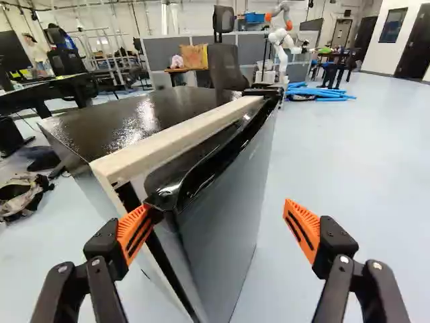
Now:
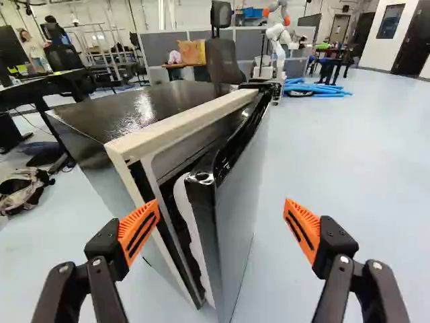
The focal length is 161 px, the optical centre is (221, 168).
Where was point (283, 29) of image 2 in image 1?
[286, 34]
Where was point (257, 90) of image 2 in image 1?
[262, 97]
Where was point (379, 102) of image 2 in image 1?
[384, 106]
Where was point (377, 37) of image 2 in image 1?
[379, 41]
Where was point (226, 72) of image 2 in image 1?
[228, 76]
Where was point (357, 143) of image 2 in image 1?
[362, 149]
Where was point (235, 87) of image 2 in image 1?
[238, 94]
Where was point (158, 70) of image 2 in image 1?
[160, 74]
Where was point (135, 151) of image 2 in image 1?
[124, 172]
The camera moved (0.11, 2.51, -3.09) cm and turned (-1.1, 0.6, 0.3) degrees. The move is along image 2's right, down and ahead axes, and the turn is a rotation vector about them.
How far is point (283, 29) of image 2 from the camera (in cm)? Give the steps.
Same point in image 1: (286, 34)
Lens distortion: small
Without the rotation = (286, 34) rotated by (1.1, -0.6, -0.3) degrees = (284, 29)
Parallax in x = 284 − 283 = 1 px, too small to triangulate
Depth by eye ≈ 250.5 cm
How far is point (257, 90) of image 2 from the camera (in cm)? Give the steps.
Same point in image 1: (262, 97)
Lens distortion: small
Without the rotation = (262, 97) rotated by (1.1, -0.6, -0.3) degrees = (260, 93)
Parallax in x = 260 − 257 = 3 px, too small to triangulate
Depth by eye ≈ 47.8 cm
